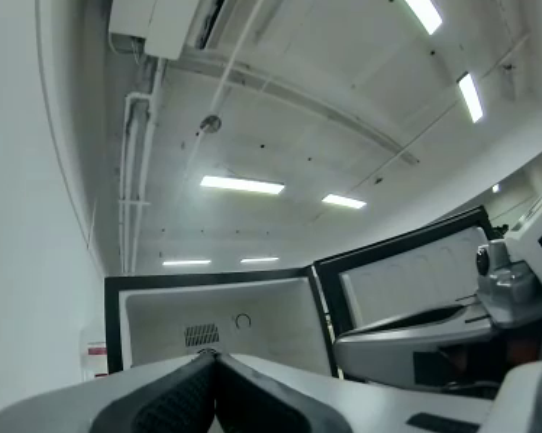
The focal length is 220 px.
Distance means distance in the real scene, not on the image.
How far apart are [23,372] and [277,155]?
12.632 feet

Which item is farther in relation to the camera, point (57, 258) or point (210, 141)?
point (210, 141)

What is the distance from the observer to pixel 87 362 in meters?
1.080

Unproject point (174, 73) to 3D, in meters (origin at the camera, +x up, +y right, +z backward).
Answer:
(1.586, -0.934, -2.020)

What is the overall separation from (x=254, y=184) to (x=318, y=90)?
1.451m

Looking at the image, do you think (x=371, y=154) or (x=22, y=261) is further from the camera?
(x=371, y=154)

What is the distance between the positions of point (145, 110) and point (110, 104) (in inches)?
29.42

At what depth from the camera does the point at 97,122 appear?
1813mm

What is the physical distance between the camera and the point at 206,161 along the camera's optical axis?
10.892 ft

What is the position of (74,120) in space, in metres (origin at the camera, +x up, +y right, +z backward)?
(0.854, -1.503, -1.262)

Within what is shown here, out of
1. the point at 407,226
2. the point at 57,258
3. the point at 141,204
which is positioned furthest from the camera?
the point at 407,226

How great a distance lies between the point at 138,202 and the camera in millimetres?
2326

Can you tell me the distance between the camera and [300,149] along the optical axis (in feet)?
12.291

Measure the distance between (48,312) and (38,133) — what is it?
880 mm

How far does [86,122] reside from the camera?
1639 mm

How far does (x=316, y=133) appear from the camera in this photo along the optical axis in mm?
3544

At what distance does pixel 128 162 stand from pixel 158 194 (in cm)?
180.4

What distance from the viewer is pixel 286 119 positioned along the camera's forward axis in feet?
10.291

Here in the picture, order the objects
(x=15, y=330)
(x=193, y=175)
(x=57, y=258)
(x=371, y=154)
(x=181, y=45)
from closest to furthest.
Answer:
(x=15, y=330) < (x=57, y=258) < (x=181, y=45) < (x=193, y=175) < (x=371, y=154)

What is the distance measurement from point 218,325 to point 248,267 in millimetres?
5613

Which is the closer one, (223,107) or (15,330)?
(15,330)

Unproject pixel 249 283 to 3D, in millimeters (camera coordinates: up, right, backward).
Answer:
(-121, -35, -386)

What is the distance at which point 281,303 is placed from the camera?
0.505m
